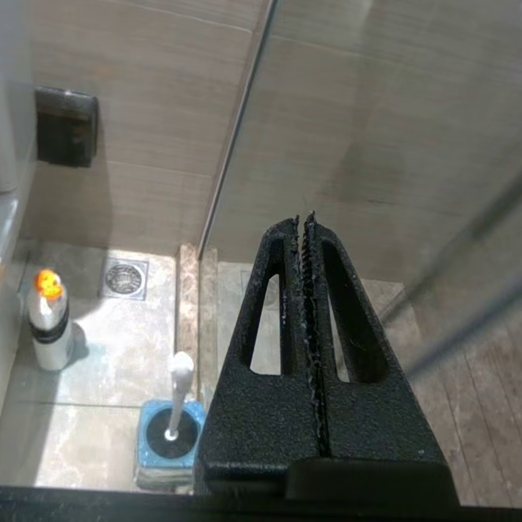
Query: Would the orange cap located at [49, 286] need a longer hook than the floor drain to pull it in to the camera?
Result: No
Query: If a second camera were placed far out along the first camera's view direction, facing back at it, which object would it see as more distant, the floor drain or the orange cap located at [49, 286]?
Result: The orange cap
